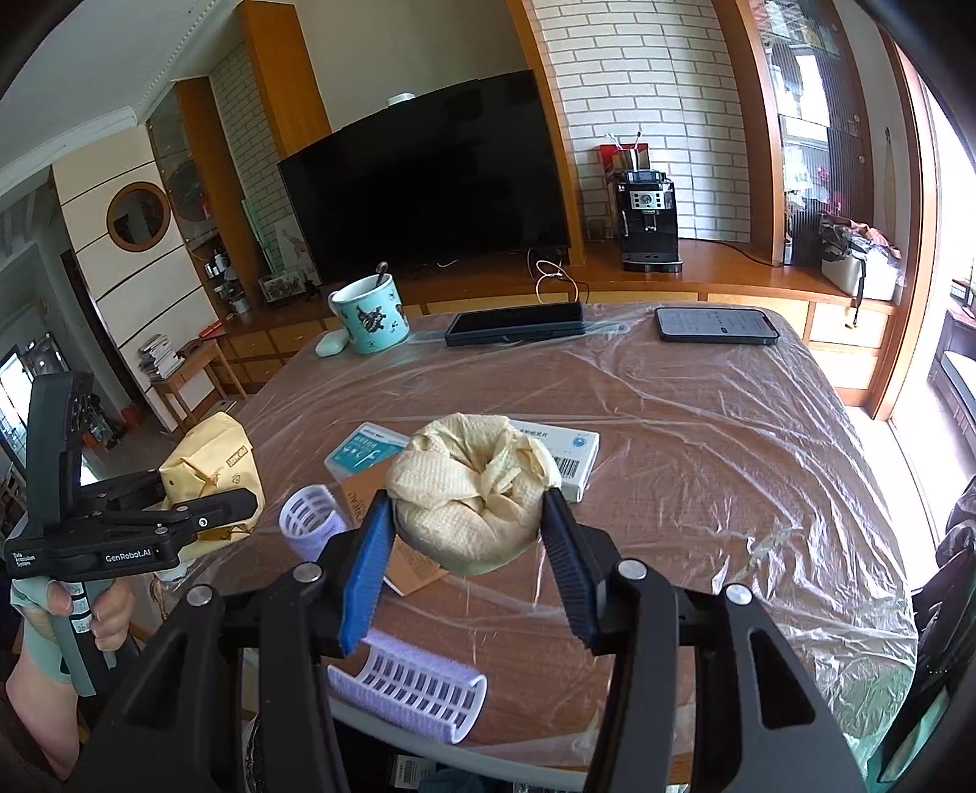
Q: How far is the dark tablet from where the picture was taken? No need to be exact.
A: 40 centimeters
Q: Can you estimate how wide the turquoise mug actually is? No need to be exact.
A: 8 centimeters
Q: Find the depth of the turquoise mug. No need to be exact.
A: 44 centimeters
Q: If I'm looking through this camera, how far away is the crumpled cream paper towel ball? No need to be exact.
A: 11 centimeters
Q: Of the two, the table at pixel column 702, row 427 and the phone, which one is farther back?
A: The phone
